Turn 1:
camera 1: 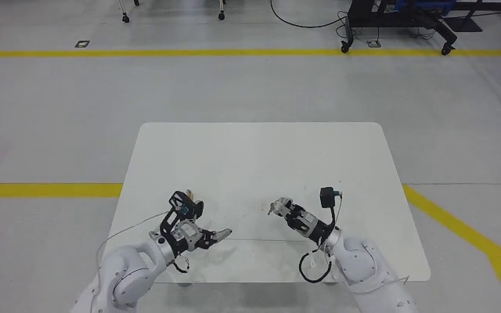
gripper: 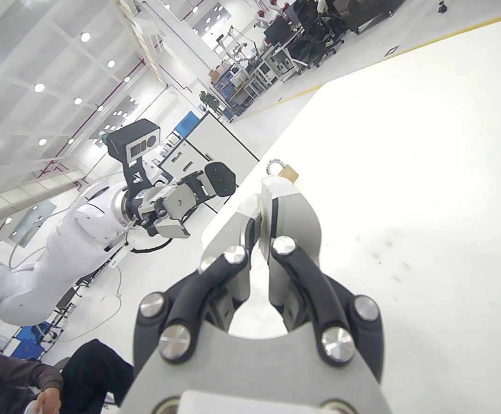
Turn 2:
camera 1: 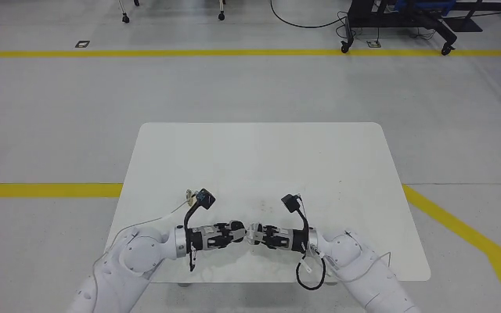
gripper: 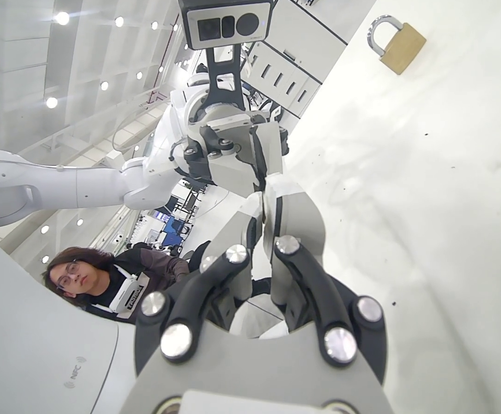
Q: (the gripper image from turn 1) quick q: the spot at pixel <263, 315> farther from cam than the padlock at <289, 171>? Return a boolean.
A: False
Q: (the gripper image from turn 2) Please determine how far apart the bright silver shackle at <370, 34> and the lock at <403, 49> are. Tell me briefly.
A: The distance is about 0.04 m.
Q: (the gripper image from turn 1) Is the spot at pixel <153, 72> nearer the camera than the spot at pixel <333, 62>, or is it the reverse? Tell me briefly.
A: That would be the spot at pixel <333, 62>.
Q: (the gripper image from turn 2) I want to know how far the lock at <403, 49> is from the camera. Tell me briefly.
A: Maybe 0.23 m.
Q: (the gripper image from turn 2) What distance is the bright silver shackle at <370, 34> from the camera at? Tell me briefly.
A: It's about 0.24 m away.
